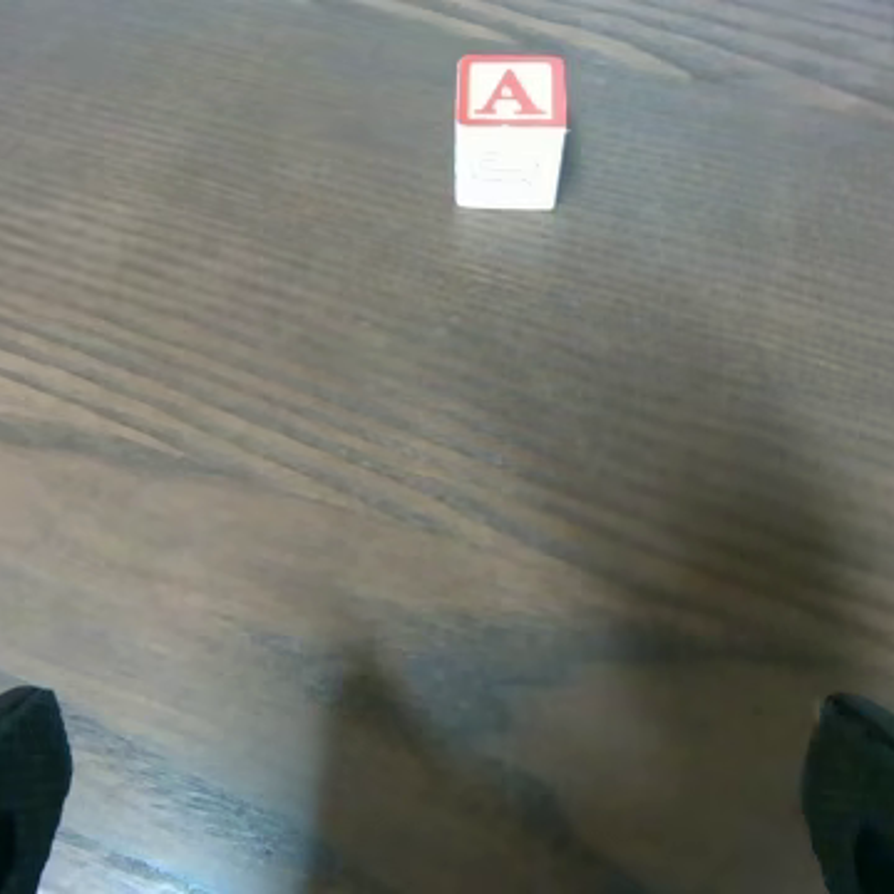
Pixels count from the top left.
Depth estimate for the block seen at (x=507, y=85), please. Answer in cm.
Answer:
22.2 centimetres.
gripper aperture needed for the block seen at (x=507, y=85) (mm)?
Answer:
29 millimetres.
